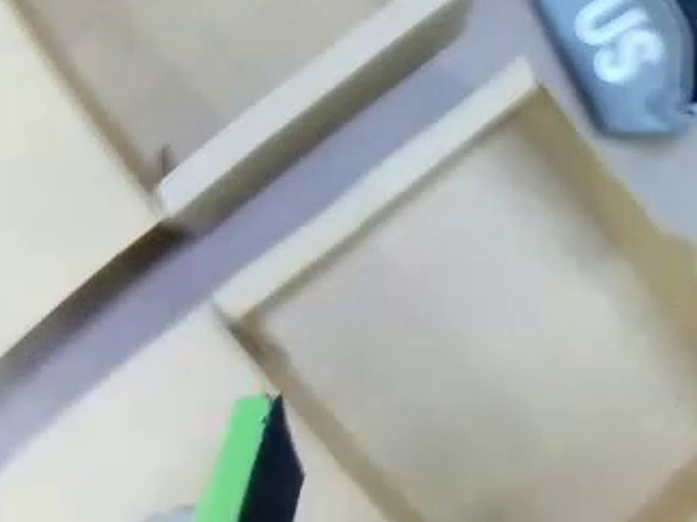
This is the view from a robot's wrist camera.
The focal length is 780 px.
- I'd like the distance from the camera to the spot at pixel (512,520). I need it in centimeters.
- Roughly 42.4 cm.
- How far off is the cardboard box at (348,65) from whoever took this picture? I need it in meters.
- Looks like 0.341 m.
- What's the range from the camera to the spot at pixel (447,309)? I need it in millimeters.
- Roughly 428 mm from the viewpoint.
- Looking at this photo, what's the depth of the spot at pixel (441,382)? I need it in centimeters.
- Around 42.7 cm.
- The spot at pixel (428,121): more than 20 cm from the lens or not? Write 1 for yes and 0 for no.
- 1
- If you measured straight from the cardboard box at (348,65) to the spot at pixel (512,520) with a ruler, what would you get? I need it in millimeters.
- About 266 mm.
